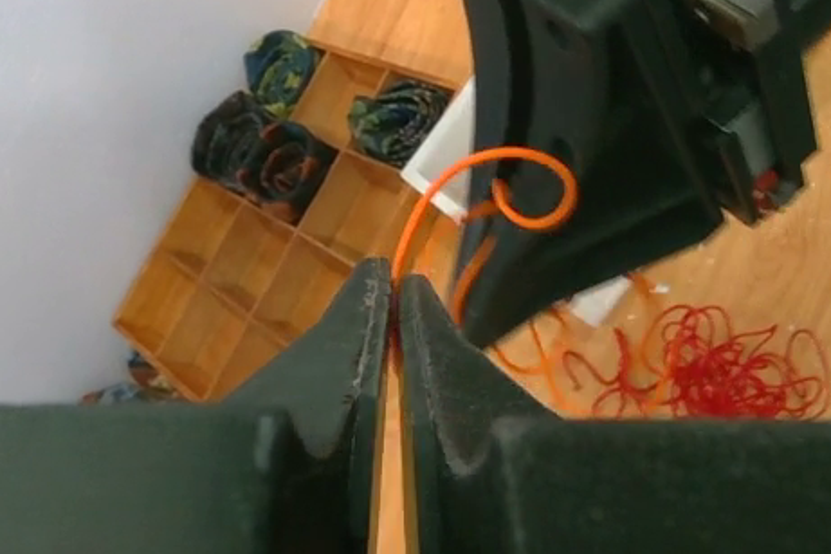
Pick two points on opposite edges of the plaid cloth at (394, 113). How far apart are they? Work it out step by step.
True size ~ 7.5 cm
Opposite edges: (367, 154), (415, 82)
Size in pixels = sqrt((415 - 367)**2 + (154 - 82)**2) = 87 px
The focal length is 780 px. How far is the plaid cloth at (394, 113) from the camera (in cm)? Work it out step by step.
Distance = focal length * true size / size in pixels = 780 * 7.5 / 87 = 67.2 cm
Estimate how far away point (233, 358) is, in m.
0.681
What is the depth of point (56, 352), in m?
0.755
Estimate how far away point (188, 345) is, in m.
0.730
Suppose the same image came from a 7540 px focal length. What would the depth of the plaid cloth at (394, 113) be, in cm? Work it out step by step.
Distance = focal length * true size / size in pixels = 7540 * 7.5 / 87 = 650.0 cm
